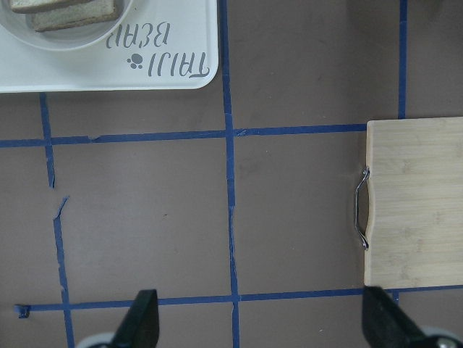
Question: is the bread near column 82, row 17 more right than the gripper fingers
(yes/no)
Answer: No

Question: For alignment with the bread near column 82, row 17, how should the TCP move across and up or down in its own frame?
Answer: Left by 19.7cm, up by 22.0cm

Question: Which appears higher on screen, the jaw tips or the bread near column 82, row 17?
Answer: The bread near column 82, row 17

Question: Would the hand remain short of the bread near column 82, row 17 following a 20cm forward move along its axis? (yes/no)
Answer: Yes

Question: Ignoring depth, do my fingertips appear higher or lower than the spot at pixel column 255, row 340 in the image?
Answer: Higher

